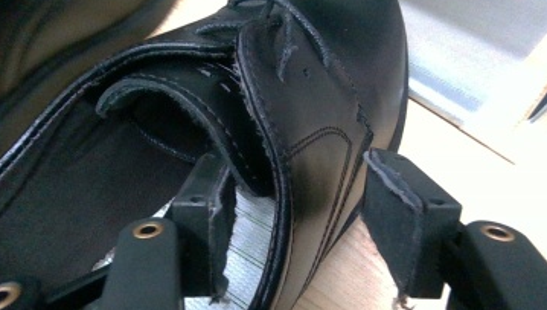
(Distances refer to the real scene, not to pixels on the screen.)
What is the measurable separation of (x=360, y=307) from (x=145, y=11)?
250mm

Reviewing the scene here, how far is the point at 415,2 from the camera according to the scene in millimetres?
266

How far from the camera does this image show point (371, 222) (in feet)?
0.32

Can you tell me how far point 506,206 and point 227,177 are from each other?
16.2cm

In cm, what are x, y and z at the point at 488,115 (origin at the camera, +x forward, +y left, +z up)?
(20.5, -13.2, 2.4)

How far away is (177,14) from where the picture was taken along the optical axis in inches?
10.07

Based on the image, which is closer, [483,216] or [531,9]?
[483,216]

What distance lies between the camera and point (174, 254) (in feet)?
0.20

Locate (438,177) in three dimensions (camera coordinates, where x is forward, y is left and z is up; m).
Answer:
(0.182, -0.090, -0.013)

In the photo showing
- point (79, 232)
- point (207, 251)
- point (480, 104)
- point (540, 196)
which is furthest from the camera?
point (480, 104)

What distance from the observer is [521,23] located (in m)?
0.25

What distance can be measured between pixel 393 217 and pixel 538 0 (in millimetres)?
295

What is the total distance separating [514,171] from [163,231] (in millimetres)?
196

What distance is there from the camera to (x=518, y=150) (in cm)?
19.2

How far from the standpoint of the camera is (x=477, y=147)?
19.4cm

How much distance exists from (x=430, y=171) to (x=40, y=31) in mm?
254

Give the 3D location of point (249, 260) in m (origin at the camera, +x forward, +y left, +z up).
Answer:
(0.154, 0.011, -0.049)

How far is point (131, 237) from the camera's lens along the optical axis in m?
0.07

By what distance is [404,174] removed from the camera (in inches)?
3.38

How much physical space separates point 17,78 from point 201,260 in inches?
8.35

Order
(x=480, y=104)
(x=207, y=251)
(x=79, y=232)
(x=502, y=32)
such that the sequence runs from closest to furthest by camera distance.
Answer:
(x=207, y=251), (x=79, y=232), (x=480, y=104), (x=502, y=32)

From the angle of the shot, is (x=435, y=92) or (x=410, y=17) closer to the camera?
(x=435, y=92)

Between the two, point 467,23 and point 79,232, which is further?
point 467,23
